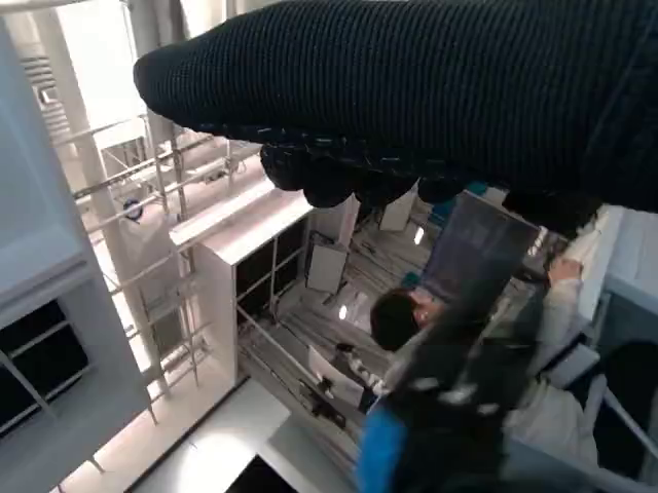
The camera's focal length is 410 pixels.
i need the depth for the glove at x=432, y=92
Options: 15.7 inches | 4.3 inches | 2.3 inches | 8.3 inches
2.3 inches

Give me the range from the camera to the surface at x=356, y=78.
Options: 1.3 inches | 2.4 inches
2.4 inches

How far is the surface at x=419, y=122 from where the picture was taken?
Options: 3.5 inches | 1.1 inches | 2.4 inches | 1.6 inches
2.4 inches

